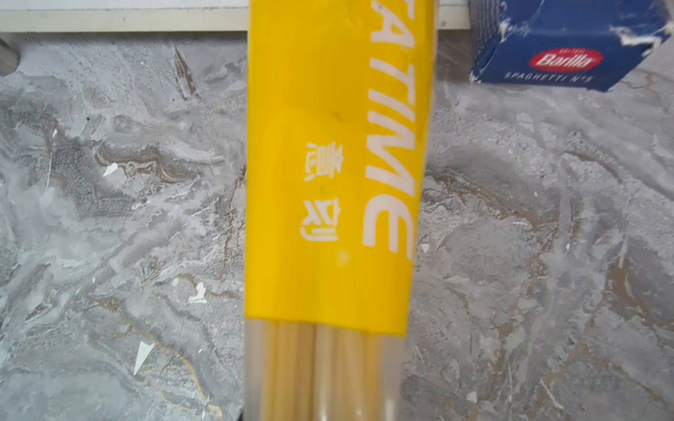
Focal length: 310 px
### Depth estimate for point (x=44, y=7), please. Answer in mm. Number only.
184

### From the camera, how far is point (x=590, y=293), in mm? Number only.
212

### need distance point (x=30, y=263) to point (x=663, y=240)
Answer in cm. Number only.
43.0

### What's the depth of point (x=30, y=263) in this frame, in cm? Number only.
19.7

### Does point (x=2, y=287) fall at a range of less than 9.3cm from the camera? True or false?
false

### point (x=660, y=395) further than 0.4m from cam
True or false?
false

